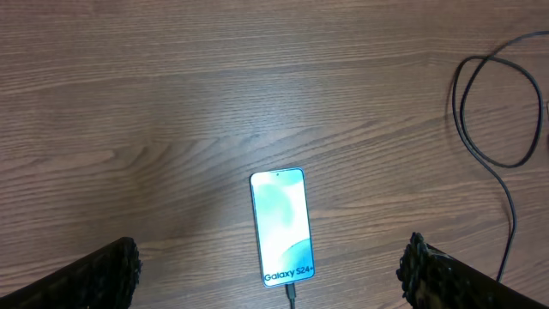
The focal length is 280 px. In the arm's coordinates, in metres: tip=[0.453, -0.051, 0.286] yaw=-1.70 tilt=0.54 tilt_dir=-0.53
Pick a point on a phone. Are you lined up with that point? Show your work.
Phone: at (285, 243)
Going straight down, the gripper lands at: (224, 188)
Offset right in the image ≈ 0.084 m
Offset up in the image ≈ -0.077 m
Image right, in the arm's axes = (cos(yaw), sin(yaw)) = (cos(-1.70), sin(-1.70)) = (-0.129, -0.992)
Image up, in the arm's axes = (-sin(yaw), cos(yaw)) = (0.992, -0.129)
Move = offset right × image right + offset up × image up = 0.084 × (-0.129, -0.992) + (-0.077) × (0.992, -0.129) = (-0.087, -0.073) m
New position = tip + move = (0.453, -0.051) + (-0.087, -0.073) = (0.366, -0.124) m
Length of the move = √((-0.087)² + (-0.073)²) = 0.114 m
Lined up (within 0.02 m)? 0.114 ≥ 0.02, so no
